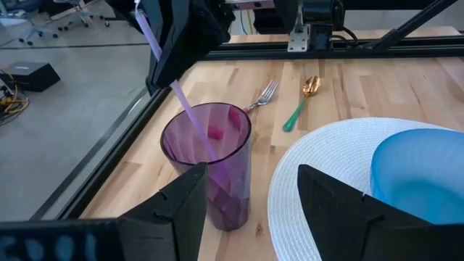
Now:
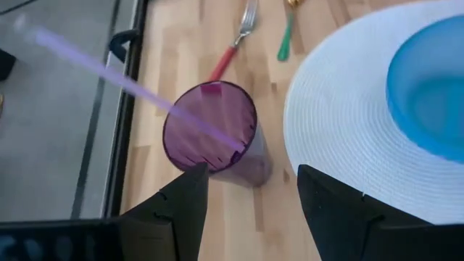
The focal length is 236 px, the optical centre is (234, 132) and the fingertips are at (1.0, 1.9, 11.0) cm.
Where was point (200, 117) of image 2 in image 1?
[204, 125]
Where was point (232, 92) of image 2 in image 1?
[240, 116]
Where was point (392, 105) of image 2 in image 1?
[373, 182]
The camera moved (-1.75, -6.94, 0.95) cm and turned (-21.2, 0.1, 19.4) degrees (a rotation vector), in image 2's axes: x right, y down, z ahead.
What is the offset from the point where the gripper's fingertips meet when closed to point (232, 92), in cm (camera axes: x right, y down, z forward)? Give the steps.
Match in image 1: (240, 116)
Lens distortion: small
Corrected for the turn = (240, 116) rotated by (21.2, -0.1, -19.4) degrees = (218, 22)
Disparity in y = 22 - 92 = -70 px
Pixels from centre = 22 - 132 = -110 px
Depth = (focal length * move down - pixels from centre * move ahead) / disparity = (236 * (-6.94) - (-110) * 0.95) / (-70) = (-1637.84 - (-104.5)) / (-70) = -1533.34 / (-70) = 21.9 cm
Right of the camera = (x - centre x) * depth / focal length = (232 - 234) * 21.9 / 236 = -0.2 cm
Down from the camera = (y - centre y) * depth / focal length = (92 - 132) * 21.9 / 236 = -3.7 cm
Offset = (right, down, depth) - fingertips = (-0.2, -3.7, 21.9) - (1.0, 1.9, 11.0) = (-1.2, -5.6, 10.9) cm
Between the fingers? no
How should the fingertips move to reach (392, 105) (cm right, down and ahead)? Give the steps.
Match in image 1: (373, 182)
Lens distortion: small
Corrected for the turn = (373, 182) rotated by (21.2, -0.1, -19.4) degrees = (370, 45)
Disparity in y = 45 - 105 = -60 px
Pixels from centre = 45 - 132 = -87 px
Depth = (focal length * move down - pixels from centre * move ahead) / disparity = (236 * (-6.94) - (-87) * 0.95) / (-60) = (-1637.84 - (-82.65)) / (-60) = -1555.19 / (-60) = 25.9 cm
Right of the camera ~ 17.6 cm
Down from the camera ~ -3.0 cm
Offset = (right, down, depth) - fingertips = (17.6, -3.0, 25.9) - (1.0, 1.9, 11.0) = (16.6, -4.9, 14.9) cm
Between the fingers? no
